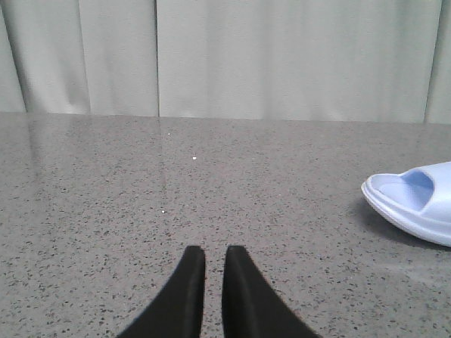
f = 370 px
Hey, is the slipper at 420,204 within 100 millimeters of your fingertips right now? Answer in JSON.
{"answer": false}

